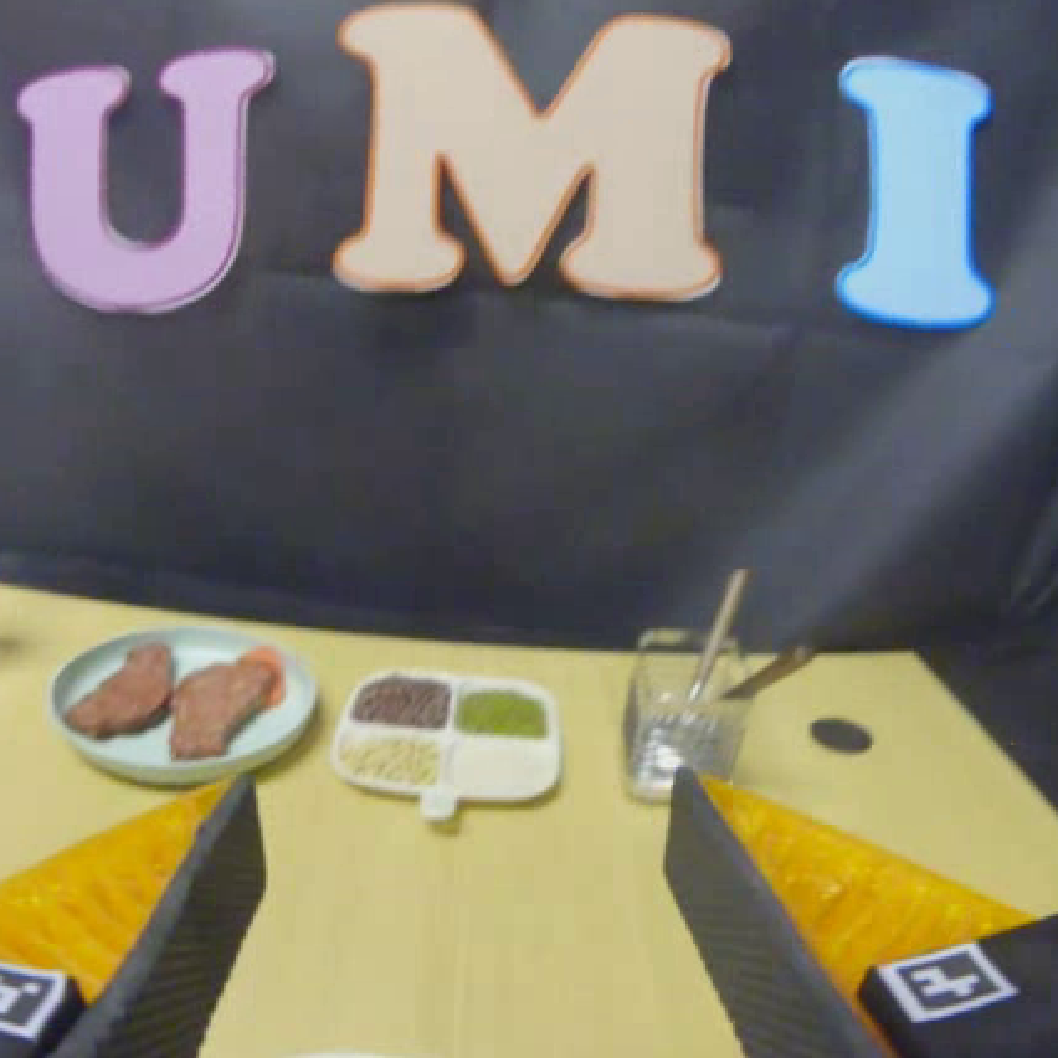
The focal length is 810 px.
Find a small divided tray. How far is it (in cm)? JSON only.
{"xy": [438, 741], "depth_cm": 54.3}
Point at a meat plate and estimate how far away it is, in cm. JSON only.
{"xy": [207, 649], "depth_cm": 65.2}
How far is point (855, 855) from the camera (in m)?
0.102
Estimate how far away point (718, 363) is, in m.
0.650
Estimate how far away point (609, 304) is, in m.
0.644
